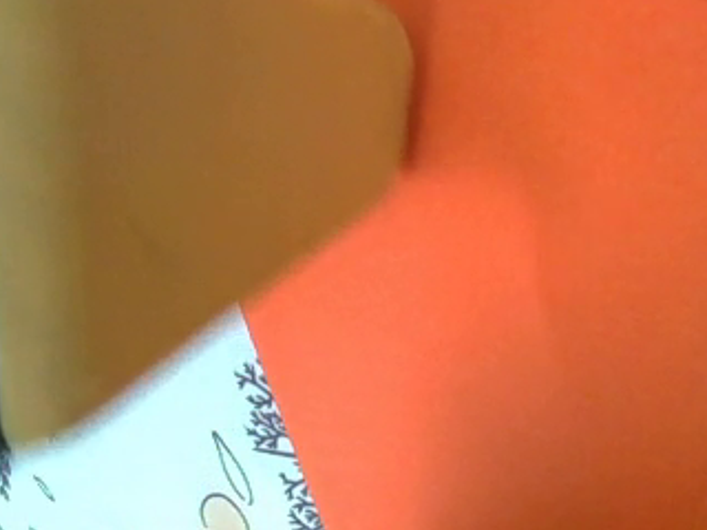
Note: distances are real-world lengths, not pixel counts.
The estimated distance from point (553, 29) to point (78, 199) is 37 mm.
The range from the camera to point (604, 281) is 68 mm.
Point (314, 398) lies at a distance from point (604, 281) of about 35 mm.
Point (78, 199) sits 50 mm from the camera.
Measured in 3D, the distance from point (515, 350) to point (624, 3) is 29 mm.
